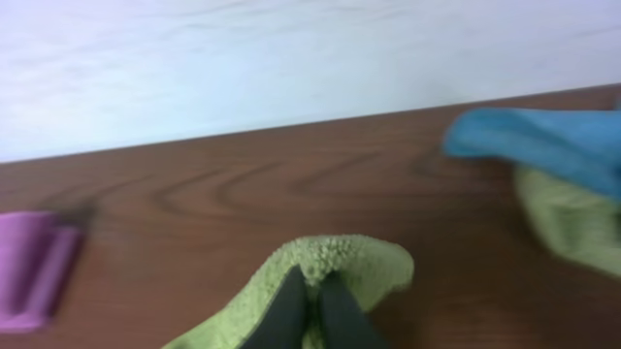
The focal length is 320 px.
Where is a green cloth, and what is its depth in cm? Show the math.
Pixel: (574, 214)
Endpoints: (556, 253), (582, 187)
Apparent span = sqrt((582 - 556)**2 + (253 - 187)**2) = 71 px
True span ~ 5.8 cm
Depth = focal length * true span / apparent span = 320 * 5.8 / 71 = 26.1 cm
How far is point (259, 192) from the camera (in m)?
0.38
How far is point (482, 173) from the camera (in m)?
0.32
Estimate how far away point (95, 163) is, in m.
0.50
